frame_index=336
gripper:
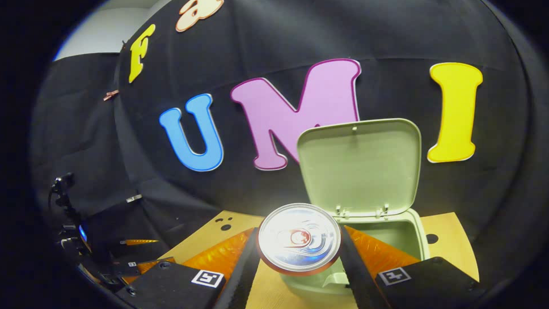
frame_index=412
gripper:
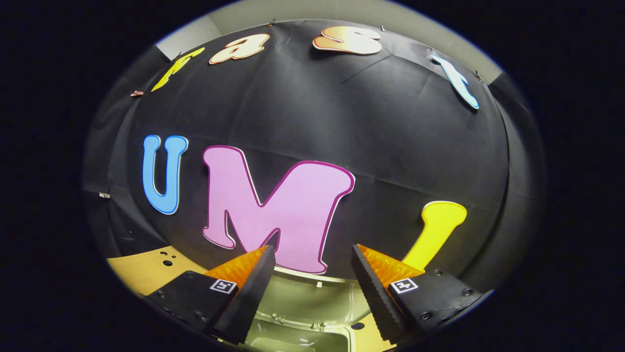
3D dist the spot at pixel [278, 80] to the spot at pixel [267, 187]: 10.9 inches
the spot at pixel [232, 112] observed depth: 11.6 inches
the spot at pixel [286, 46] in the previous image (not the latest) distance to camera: 14.6 inches
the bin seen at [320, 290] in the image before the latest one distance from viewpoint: 6.4 inches
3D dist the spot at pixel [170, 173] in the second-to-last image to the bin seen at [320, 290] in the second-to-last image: 32.9 inches
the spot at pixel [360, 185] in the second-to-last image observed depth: 10.5 inches
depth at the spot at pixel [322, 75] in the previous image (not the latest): 14.4 inches
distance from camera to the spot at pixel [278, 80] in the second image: 11.1 inches
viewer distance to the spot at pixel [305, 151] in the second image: 11.2 inches
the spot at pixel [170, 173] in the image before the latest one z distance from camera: 30.5 inches
